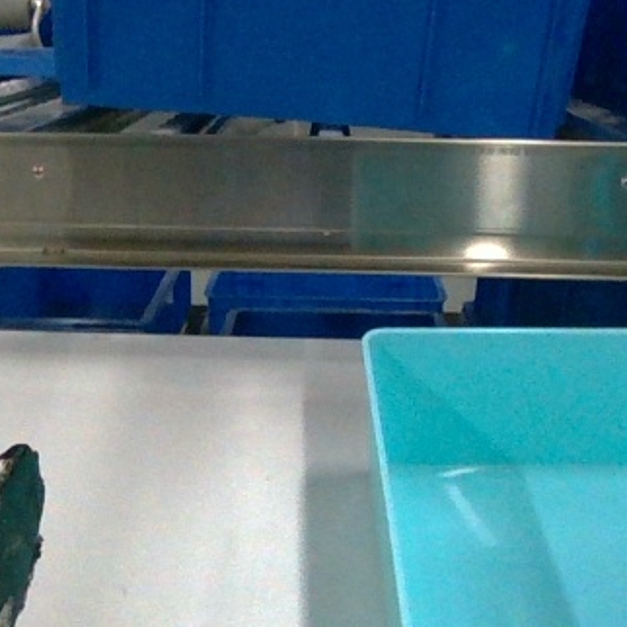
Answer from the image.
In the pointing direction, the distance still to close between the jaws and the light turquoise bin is 18.9 cm.
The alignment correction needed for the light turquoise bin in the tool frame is 12.9 cm to the right and 28.2 cm down.
